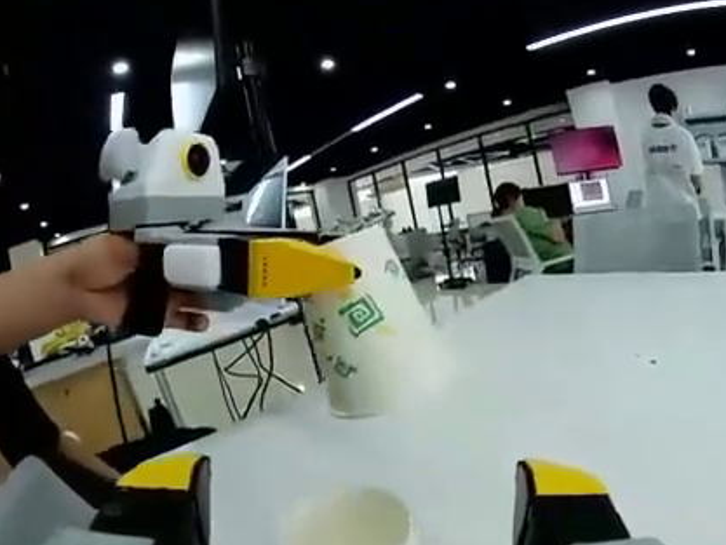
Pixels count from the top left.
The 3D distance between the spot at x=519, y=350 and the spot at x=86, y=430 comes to 1.89 meters.
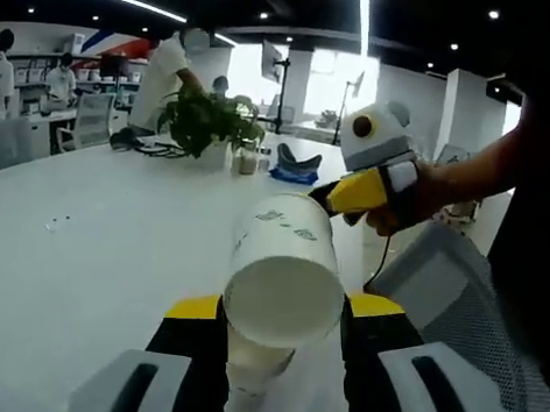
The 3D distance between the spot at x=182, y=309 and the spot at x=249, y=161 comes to 0.84 meters.
